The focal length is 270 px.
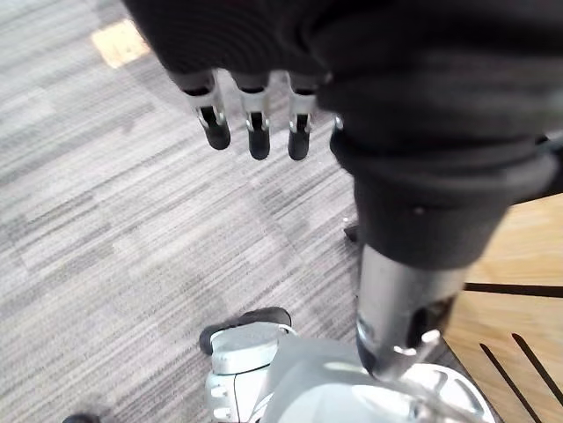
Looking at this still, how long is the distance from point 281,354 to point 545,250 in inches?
8.80

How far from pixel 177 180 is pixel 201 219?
107 millimetres

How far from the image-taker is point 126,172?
0.573 metres

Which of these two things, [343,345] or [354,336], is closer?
[343,345]

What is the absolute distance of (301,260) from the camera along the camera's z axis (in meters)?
0.562

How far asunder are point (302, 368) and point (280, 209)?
470mm

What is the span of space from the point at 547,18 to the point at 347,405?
122 millimetres

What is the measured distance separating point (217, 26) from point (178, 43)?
0.048 ft

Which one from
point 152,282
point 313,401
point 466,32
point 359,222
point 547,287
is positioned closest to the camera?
point 466,32

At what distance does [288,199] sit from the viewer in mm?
594

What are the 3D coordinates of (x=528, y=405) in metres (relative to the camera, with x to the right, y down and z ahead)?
(0.300, 0.235, 0.323)

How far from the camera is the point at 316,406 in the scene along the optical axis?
0.106 meters

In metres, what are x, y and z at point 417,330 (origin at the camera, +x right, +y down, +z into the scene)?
(0.033, 0.029, 0.068)

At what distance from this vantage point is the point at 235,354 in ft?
0.928

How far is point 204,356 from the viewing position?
489 mm

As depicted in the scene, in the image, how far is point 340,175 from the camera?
2.040 feet

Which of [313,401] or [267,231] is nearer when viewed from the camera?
[313,401]

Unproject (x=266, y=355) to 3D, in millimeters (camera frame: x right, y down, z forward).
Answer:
(-23, 139, 269)

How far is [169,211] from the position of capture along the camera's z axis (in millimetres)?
556

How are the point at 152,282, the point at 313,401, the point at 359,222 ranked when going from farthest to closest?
the point at 152,282, the point at 313,401, the point at 359,222

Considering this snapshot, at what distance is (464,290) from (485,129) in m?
0.350

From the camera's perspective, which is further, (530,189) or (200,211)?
(200,211)

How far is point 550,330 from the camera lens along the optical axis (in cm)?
24.0
